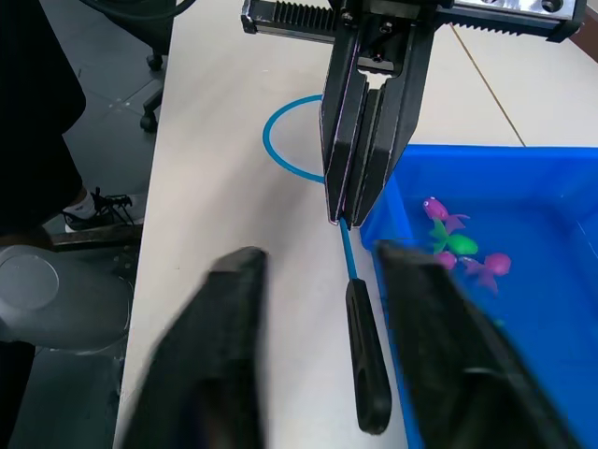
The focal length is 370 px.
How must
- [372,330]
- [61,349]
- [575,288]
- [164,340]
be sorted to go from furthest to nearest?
1. [61,349]
2. [575,288]
3. [372,330]
4. [164,340]

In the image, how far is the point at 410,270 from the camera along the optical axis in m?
0.078

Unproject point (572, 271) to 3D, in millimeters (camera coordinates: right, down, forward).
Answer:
(222, 41, 293)

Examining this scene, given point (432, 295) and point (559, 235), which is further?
point (559, 235)

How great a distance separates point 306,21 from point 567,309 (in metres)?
0.282

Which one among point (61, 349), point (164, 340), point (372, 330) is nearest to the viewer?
point (164, 340)

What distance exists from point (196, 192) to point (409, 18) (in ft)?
0.780

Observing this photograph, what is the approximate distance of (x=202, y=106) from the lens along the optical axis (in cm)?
37.9

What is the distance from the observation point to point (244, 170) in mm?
335

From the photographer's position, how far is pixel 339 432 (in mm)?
231

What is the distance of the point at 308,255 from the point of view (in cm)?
29.2

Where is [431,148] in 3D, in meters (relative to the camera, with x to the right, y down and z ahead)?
(0.098, -0.054, 0.271)

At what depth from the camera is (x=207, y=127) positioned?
36.2 cm

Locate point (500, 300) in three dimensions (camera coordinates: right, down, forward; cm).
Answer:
(15.1, 6.0, 27.3)

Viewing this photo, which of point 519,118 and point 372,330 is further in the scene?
point 519,118

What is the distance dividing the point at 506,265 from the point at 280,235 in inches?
7.00

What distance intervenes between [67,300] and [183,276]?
7.38 inches

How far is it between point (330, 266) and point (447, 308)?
221 millimetres

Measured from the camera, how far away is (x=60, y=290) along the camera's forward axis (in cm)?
36.8

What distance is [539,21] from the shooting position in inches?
4.54

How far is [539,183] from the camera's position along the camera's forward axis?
0.306 m

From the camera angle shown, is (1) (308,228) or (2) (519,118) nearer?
(1) (308,228)

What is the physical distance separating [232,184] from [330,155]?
0.743ft
